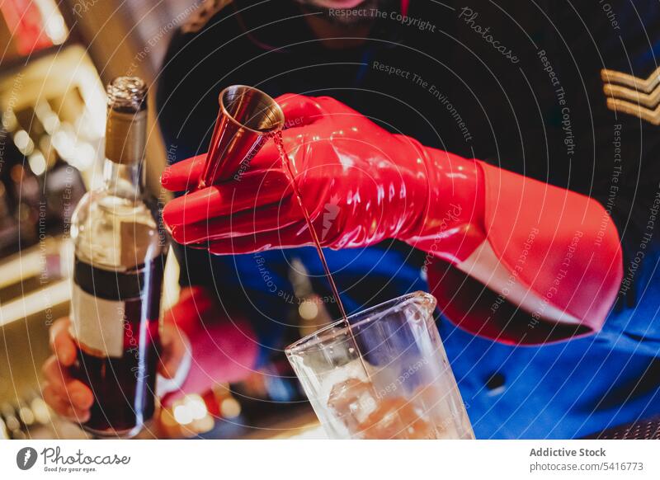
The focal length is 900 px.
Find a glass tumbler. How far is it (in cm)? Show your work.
Location: (383, 374)
Edge pixels: (287, 348), (460, 397)
Span in pixels = sqrt((460 - 287)^2 + (397 - 348)^2) = 180 px
True span ≈ 10.0 cm
Distance from the camera = focal length * true span / span in pixels = 900 * 10.0 / 180 = 50.0 cm
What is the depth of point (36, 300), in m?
0.609
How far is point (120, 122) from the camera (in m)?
0.601
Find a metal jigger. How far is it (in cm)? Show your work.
Location: (239, 131)
Edge pixels: (202, 187), (262, 91)
Span in pixels = sqrt((262 - 202)^2 + (187 - 91)^2) = 113 px
True span ≈ 7.3 cm
Distance from the camera = focal length * true span / span in pixels = 900 * 7.3 / 113 = 58.1 cm
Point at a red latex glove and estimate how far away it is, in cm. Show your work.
Location: (332, 190)
Edge pixels: (167, 188), (481, 188)
Span in pixels = 481 - 167 = 314 px
True span ≈ 21.2 cm
Distance from the camera = focal length * true span / span in pixels = 900 * 21.2 / 314 = 60.8 cm
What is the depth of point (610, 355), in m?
0.631
